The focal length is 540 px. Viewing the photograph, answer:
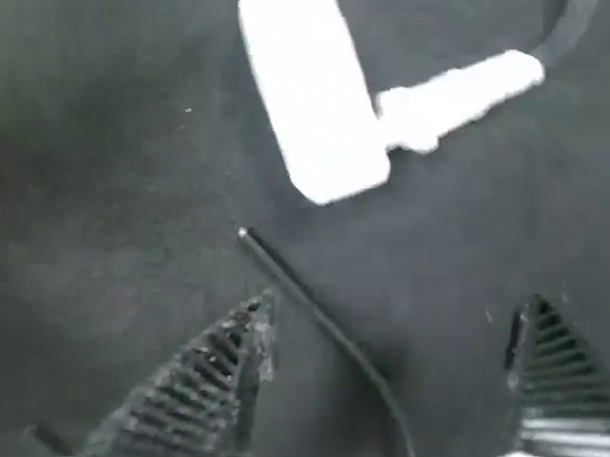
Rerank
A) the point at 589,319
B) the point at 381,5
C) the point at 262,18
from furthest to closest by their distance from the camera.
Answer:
the point at 589,319, the point at 381,5, the point at 262,18

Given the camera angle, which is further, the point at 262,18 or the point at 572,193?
the point at 572,193

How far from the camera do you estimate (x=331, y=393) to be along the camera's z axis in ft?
0.58

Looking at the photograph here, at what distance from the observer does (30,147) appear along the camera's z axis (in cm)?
15.5

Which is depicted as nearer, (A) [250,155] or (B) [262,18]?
(B) [262,18]

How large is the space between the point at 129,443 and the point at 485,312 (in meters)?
0.12

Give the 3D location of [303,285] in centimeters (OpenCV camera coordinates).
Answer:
(0.0, 1.8, 16.8)

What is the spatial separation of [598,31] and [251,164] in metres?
0.11

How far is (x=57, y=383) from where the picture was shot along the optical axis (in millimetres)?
171

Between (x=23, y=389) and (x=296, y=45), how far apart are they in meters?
0.13

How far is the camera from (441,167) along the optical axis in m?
0.16

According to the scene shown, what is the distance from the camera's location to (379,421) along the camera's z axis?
7.11 inches

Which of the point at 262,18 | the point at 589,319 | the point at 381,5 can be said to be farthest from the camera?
the point at 589,319

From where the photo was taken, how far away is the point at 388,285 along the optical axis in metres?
0.17

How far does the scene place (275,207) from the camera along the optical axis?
161mm

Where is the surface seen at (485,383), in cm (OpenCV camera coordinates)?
(6.0, 5.2, 17.9)

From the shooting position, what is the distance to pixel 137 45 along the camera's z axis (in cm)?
15.0

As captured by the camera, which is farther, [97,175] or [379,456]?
[379,456]

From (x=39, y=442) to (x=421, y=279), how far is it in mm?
132

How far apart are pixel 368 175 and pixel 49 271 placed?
0.322ft

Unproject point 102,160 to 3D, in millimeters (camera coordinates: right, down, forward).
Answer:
(-57, -19, 156)

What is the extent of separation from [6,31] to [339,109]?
0.09 meters

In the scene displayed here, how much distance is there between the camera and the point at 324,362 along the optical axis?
0.17 m
